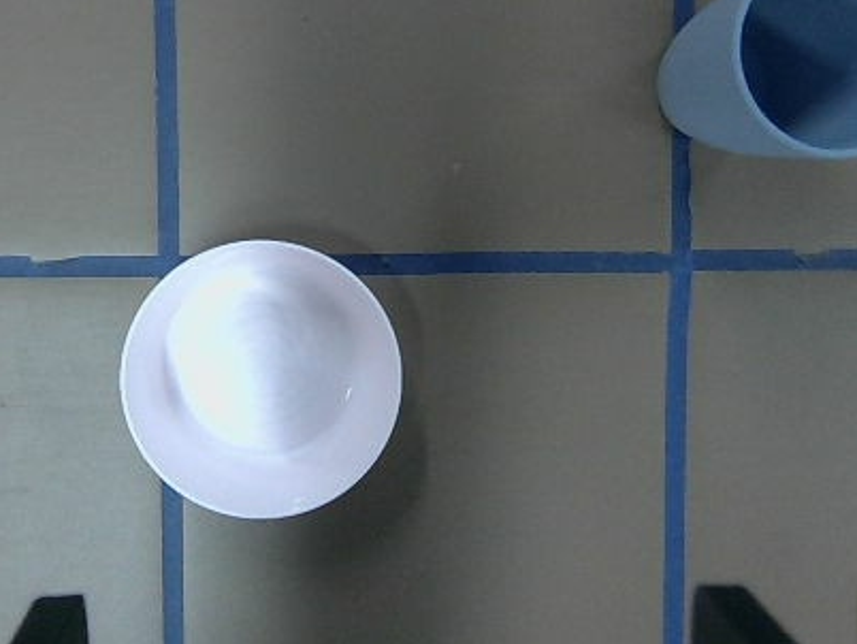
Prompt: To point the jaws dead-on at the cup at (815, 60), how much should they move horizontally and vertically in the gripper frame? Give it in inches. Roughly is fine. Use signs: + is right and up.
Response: (+8, +4)

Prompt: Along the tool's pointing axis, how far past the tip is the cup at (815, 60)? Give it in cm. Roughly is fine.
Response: 28

